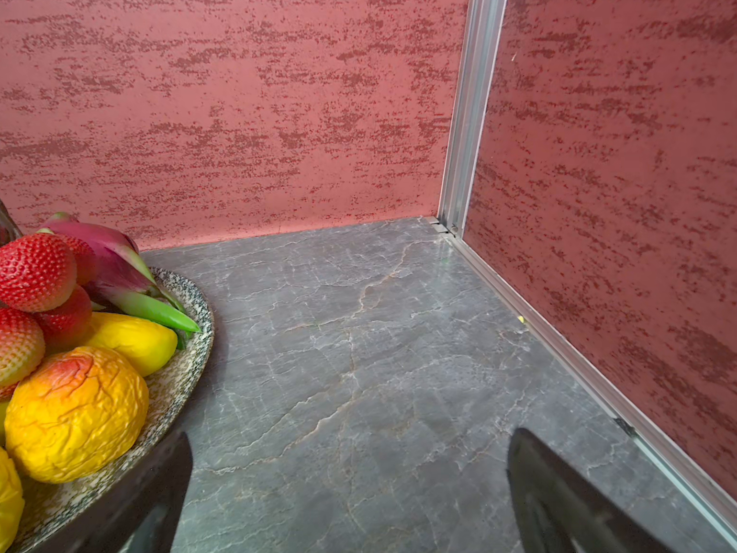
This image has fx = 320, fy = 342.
Which is at less depth: the point at (320,504) or the point at (13,128)?
the point at (320,504)

Estimate the distance from the camera to the point at (12,115). Answer in centimetres. A rough figure will do.
32 cm

quick q: the point at (467,216) under 20 cm from the cam?
no

Could you work out the distance between the point at (13,128) and the point at (467,216), in centimetres? A rough figure will do.
59 cm

In this photo, does the point at (587,460) lie less than 10 cm from the point the shot was taken from?
no

Looking at this photo, what's the depth of the point at (655,186), in centimetres? A rough figure will do.
27 cm

Where along the depth axis is the point at (448,71), counting from the camera, in centimetres? A rough figure will do.
44 cm

